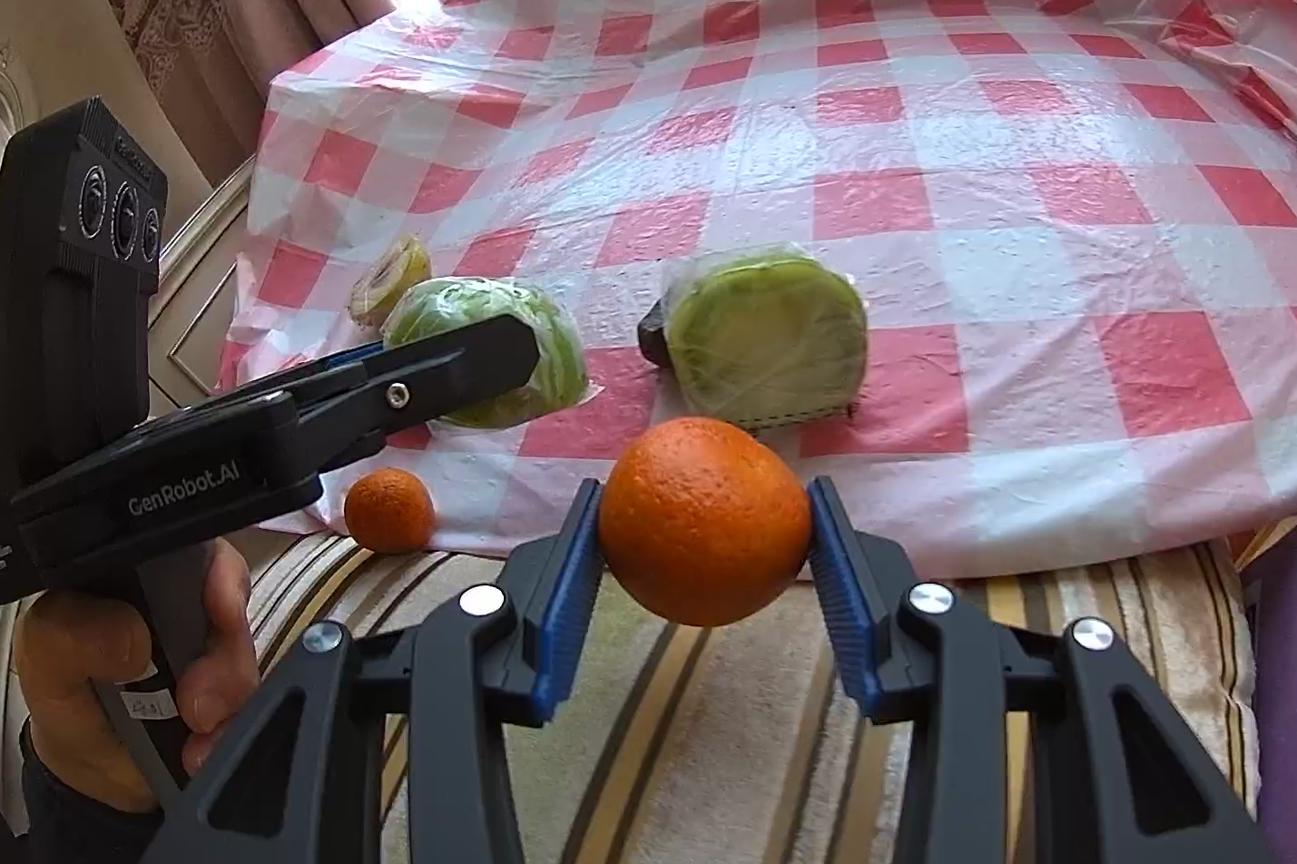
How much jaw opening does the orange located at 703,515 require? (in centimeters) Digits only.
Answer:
4.1
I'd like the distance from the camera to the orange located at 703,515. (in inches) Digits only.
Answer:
3.8
